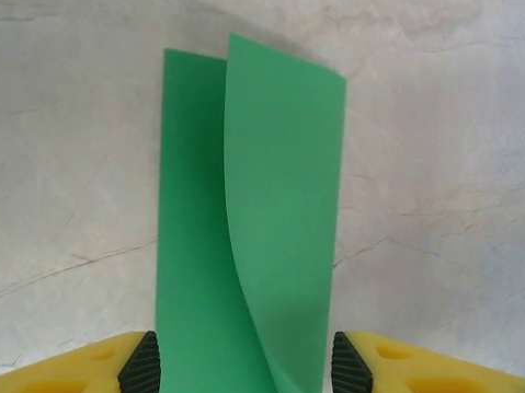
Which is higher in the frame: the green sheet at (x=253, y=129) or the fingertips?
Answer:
The green sheet at (x=253, y=129)
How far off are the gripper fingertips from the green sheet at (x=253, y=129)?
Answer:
About 11.0 cm
